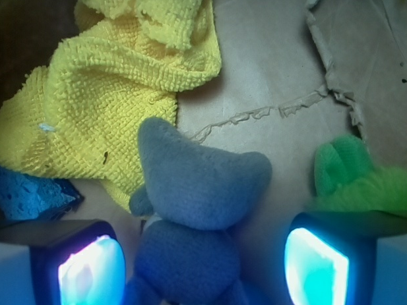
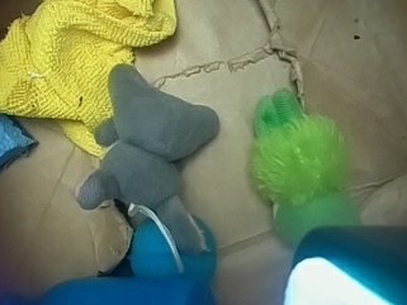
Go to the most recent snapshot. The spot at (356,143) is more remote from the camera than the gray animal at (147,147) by 46 mm.
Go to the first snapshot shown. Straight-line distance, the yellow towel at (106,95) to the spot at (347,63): 112 mm.
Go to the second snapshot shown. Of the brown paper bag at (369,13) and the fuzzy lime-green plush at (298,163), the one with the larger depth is the brown paper bag.
